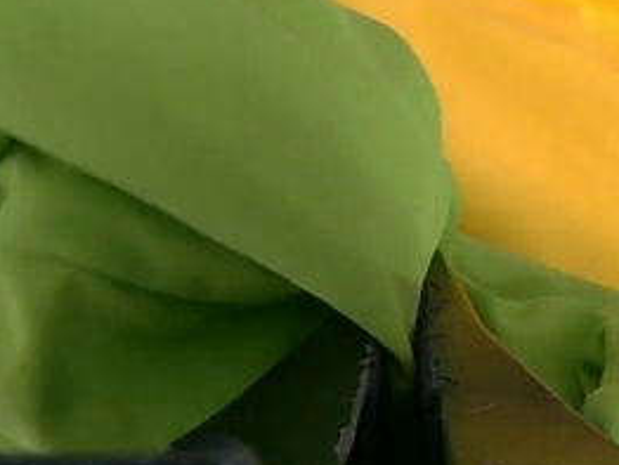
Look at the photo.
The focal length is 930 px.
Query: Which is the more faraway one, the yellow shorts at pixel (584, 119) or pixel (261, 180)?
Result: the yellow shorts at pixel (584, 119)
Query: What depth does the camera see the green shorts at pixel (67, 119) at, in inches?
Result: ~5.7 inches
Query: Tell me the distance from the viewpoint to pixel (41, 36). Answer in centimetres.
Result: ~14.2 centimetres
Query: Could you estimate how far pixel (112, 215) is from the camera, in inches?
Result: ~6.0 inches
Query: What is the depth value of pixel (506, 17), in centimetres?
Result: ~30.4 centimetres
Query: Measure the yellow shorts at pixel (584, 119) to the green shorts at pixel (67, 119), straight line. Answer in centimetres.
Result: ~20.8 centimetres
